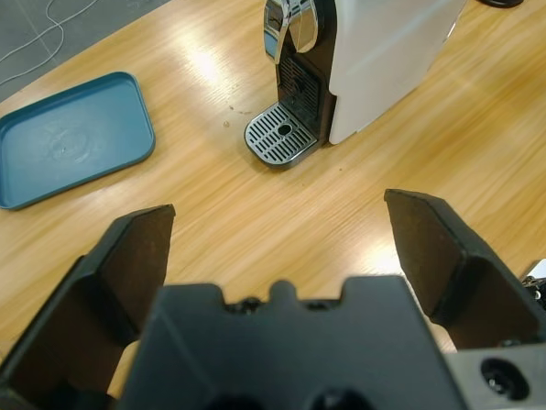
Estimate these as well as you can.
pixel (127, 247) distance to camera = 9 centimetres
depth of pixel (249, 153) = 39 centimetres
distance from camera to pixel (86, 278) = 7 centimetres
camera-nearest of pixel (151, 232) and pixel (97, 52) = pixel (151, 232)
